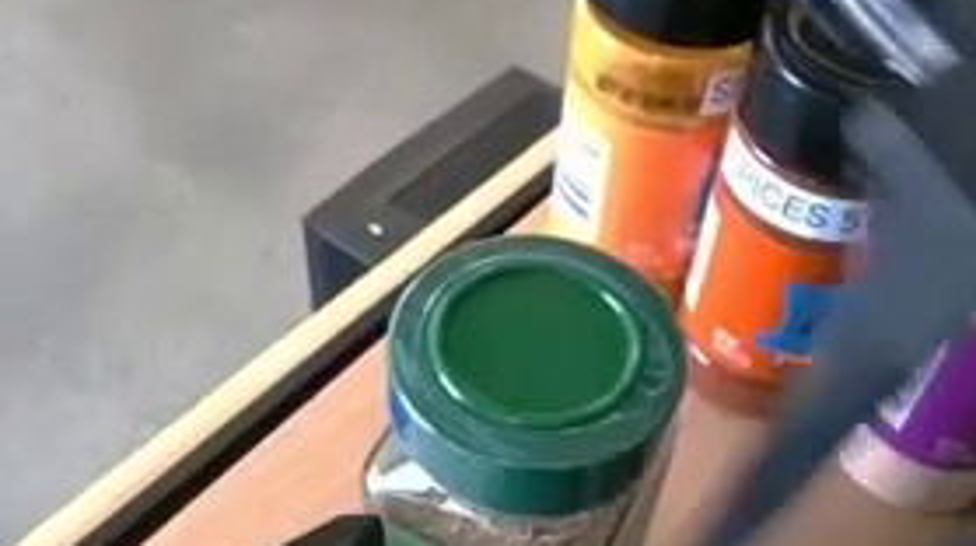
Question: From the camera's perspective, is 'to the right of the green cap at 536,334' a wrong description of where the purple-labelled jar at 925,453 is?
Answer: no

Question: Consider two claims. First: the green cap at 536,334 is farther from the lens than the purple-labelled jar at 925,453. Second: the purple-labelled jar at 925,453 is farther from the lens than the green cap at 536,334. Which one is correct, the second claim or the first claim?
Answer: the second claim

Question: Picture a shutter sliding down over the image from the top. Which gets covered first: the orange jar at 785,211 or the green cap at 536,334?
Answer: the orange jar

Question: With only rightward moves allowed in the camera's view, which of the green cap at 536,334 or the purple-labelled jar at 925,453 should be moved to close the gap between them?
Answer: the green cap

